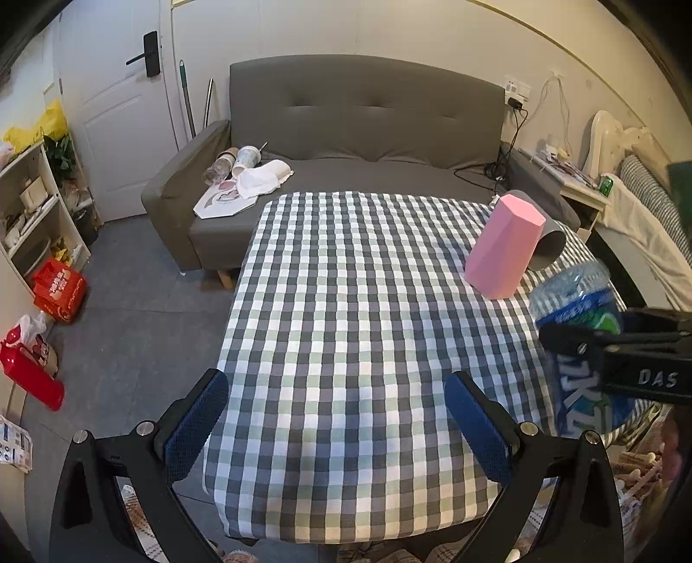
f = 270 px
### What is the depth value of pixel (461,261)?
~27.7 centimetres

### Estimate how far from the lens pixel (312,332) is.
~21.3 centimetres

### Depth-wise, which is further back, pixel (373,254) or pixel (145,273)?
pixel (145,273)

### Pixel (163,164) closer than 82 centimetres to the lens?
no

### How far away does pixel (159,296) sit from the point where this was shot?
~88.6 centimetres

